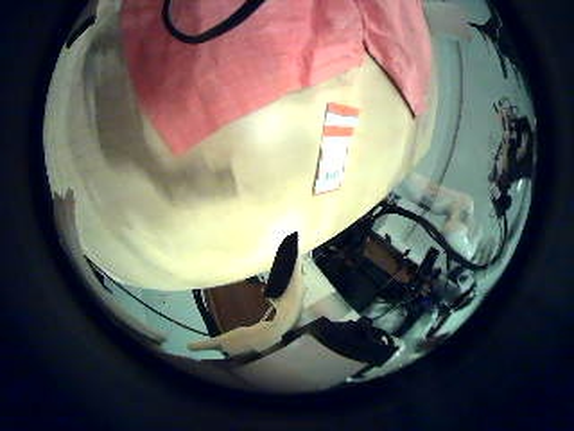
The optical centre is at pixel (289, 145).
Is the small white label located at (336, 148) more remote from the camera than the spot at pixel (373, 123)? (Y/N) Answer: N
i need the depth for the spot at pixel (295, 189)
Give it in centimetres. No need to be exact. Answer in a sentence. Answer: The spot at pixel (295, 189) lies at roughly 12 centimetres from the camera.
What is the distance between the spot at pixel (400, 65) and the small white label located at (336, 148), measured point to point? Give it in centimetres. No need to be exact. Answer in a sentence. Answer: The segment joining the spot at pixel (400, 65) and the small white label located at (336, 148) has a length of 14 centimetres.
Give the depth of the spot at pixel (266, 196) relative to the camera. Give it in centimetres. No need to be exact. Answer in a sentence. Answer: The estimated depth of the spot at pixel (266, 196) from the camera is 11 centimetres.
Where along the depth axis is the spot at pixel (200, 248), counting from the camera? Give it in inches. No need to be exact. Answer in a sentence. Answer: The spot at pixel (200, 248) appears at a camera distance of 4 inches.
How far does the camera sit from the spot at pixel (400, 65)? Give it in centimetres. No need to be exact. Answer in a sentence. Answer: From where the picture was taken, the spot at pixel (400, 65) is about 12 centimetres away.
